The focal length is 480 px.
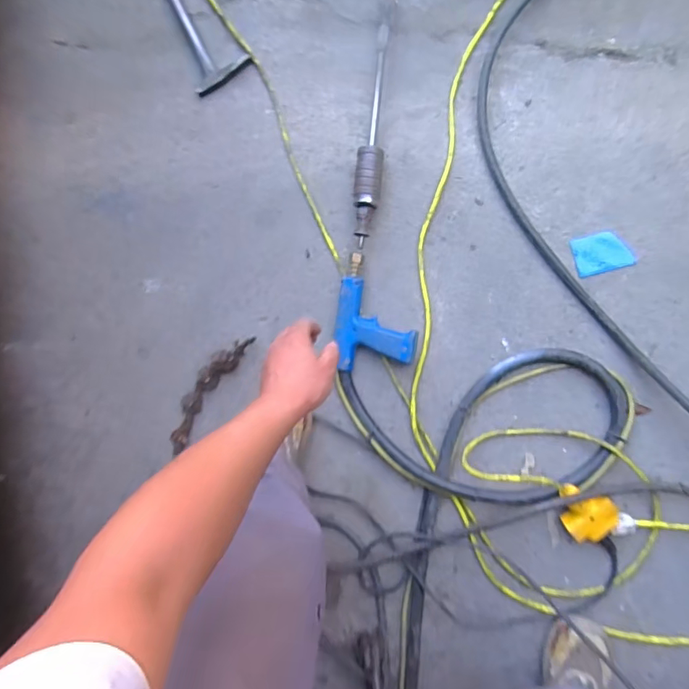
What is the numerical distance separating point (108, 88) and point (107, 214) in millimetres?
266

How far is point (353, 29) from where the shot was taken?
2.891ft

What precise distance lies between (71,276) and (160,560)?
0.813 metres

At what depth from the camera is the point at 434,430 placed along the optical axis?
0.835 metres

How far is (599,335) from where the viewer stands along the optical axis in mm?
773

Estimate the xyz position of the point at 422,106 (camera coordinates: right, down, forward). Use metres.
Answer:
(0.141, -0.426, 0.838)

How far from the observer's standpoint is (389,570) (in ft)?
2.823

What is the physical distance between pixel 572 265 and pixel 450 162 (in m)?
0.272

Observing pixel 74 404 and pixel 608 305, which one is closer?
pixel 608 305

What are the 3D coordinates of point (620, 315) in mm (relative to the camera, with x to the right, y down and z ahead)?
(460, -48, 772)

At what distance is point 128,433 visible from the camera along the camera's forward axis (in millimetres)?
981

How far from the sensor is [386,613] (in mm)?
863

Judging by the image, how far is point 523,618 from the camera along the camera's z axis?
813 mm

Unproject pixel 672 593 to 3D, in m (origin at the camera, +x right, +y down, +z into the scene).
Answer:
(0.539, 0.408, 0.767)

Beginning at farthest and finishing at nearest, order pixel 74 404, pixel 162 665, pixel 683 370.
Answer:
1. pixel 74 404
2. pixel 683 370
3. pixel 162 665

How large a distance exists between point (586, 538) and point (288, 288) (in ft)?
2.152

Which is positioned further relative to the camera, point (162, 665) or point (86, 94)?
point (86, 94)

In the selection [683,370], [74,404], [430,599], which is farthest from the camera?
[74,404]

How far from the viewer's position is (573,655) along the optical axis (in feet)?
2.461

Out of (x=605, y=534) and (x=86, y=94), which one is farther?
(x=86, y=94)

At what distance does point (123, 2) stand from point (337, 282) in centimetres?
72.2

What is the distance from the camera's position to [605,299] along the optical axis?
772 millimetres

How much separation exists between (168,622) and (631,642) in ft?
2.696
